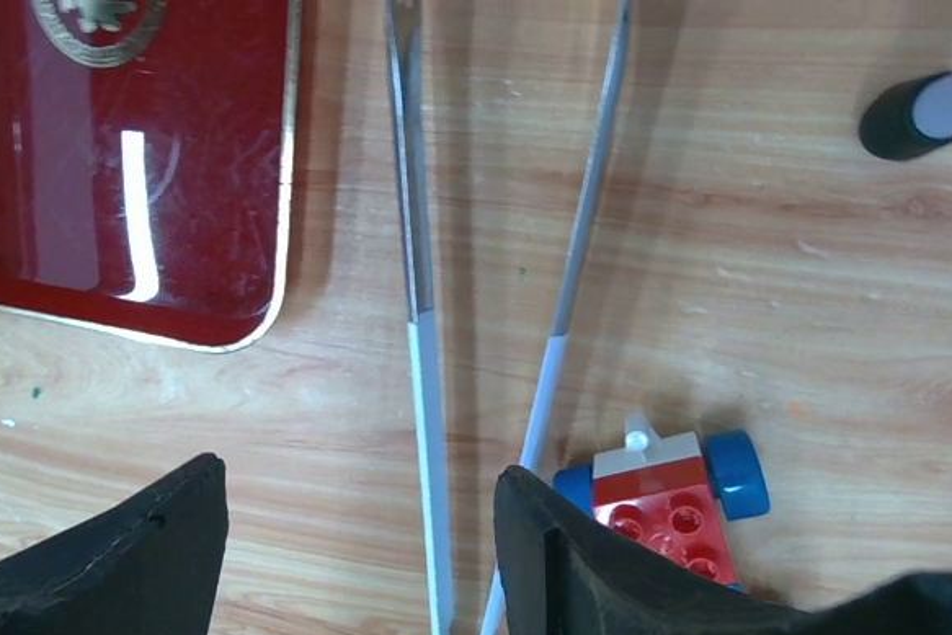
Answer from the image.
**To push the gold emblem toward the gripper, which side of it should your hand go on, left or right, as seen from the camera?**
Left

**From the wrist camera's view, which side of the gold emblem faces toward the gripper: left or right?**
Right

